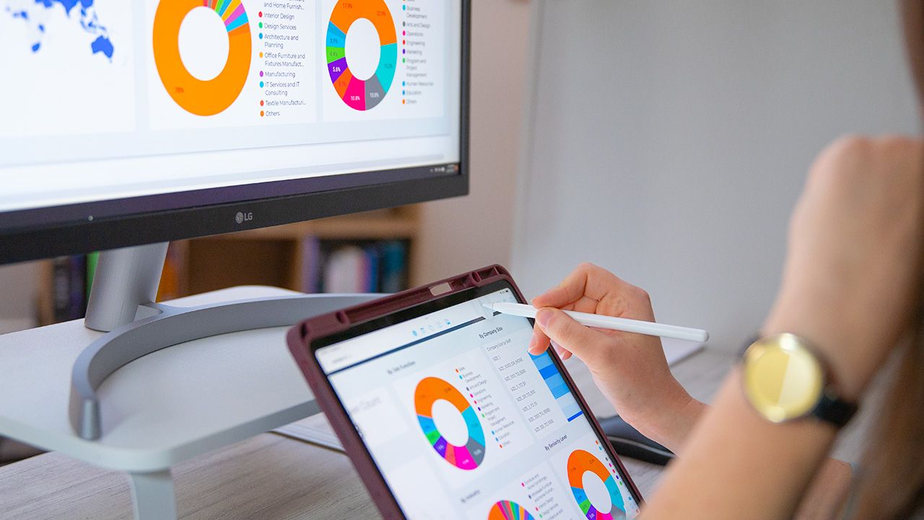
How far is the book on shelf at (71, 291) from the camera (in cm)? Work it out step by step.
Opposite edges: (73, 255), (73, 319)
True size ≈ 17.4 cm
Size in pixels = 319 - 255 = 64 px
Focal length ≈ 720 px
Distance = focal length · true size / size in pixels = 720 · 17.4 / 64 = 195.7 cm
